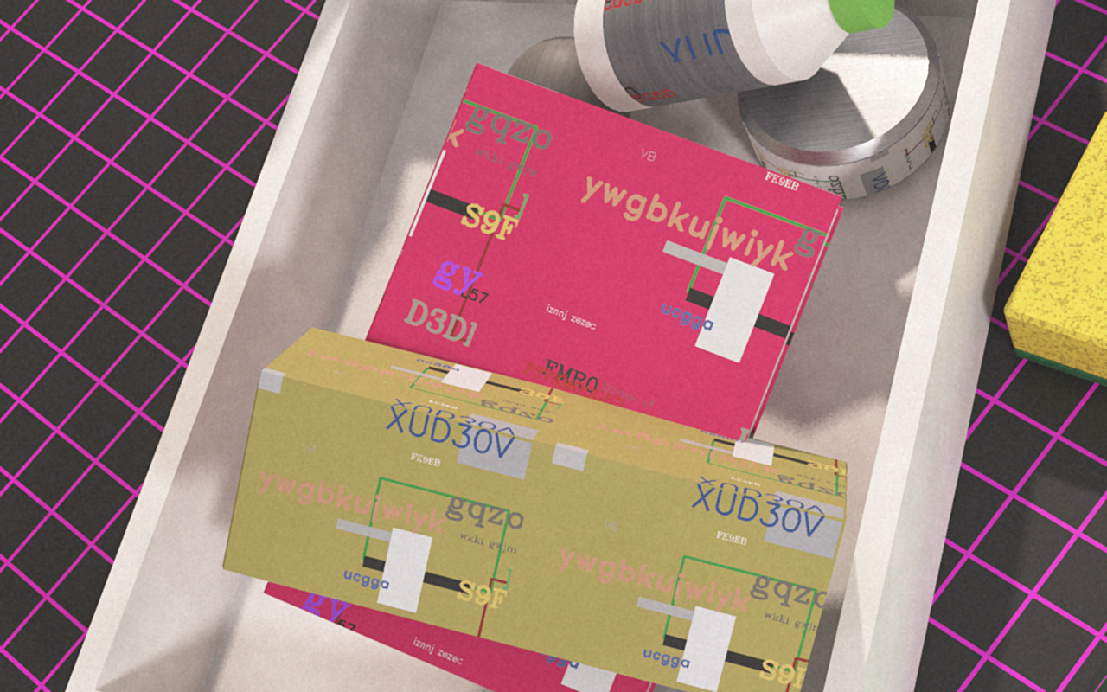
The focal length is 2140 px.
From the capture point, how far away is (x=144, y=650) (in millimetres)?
835

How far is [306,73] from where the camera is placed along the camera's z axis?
3.032 feet

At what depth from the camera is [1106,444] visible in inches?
31.83

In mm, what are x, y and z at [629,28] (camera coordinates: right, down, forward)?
(31, -129, 869)

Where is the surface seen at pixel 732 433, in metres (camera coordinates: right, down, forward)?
(0.065, 0.032, 0.768)

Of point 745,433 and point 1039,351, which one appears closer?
point 745,433

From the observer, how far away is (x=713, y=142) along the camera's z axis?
92.9cm

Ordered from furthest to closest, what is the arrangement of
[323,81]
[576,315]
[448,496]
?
[323,81] > [576,315] > [448,496]

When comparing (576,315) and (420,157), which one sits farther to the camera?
(420,157)

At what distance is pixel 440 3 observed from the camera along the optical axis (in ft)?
3.33

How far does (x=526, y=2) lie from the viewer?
1000mm

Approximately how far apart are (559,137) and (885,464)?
0.17 m

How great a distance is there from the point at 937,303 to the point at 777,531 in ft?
0.39

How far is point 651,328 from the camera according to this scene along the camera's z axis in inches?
30.59

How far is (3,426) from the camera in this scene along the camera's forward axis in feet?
3.21

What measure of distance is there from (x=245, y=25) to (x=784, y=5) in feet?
1.08

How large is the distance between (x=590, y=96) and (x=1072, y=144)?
0.658ft
